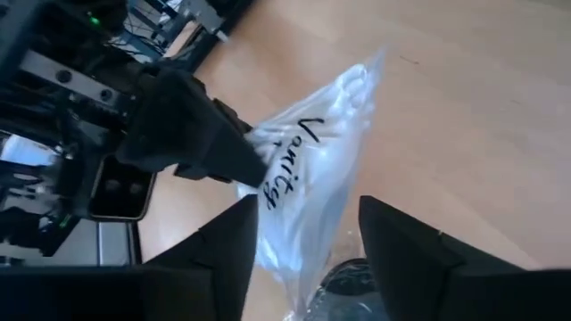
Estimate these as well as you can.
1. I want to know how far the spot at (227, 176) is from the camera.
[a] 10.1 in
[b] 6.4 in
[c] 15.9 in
[b]
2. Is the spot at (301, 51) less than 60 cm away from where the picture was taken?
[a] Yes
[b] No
[a]
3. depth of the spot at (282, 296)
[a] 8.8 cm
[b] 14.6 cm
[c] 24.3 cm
[c]
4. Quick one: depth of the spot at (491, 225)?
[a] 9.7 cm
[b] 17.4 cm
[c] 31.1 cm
[b]
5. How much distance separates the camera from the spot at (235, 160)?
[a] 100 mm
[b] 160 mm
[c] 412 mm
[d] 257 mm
[b]
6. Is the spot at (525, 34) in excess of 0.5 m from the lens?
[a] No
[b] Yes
[a]
